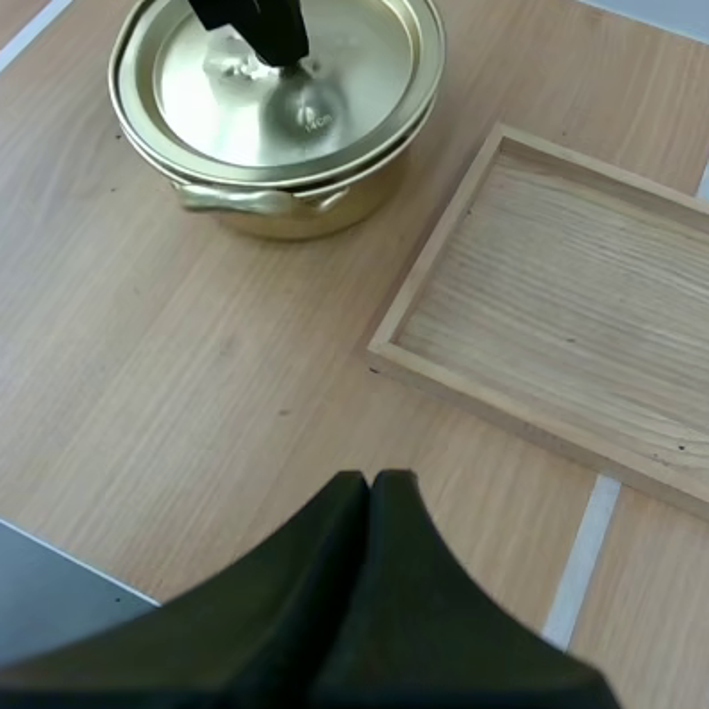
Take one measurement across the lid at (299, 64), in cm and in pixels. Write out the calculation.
Physical size ≈ 16.8 cm
Edges: (121, 120), (439, 21)
Size in the image = sqrt((439 - 121)^2 + (120 - 21)^2) = 333 px
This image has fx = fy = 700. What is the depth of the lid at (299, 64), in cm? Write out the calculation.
Depth = focal length * physical size / size in the image = 700 * 16.8 / 333 = 35.3 cm
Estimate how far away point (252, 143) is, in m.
0.328
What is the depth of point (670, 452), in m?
0.334
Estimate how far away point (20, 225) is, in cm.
39.0
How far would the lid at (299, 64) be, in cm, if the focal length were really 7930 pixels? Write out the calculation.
Depth = focal length * physical size / size in the image = 7930 * 16.8 / 333 = 400.1 cm
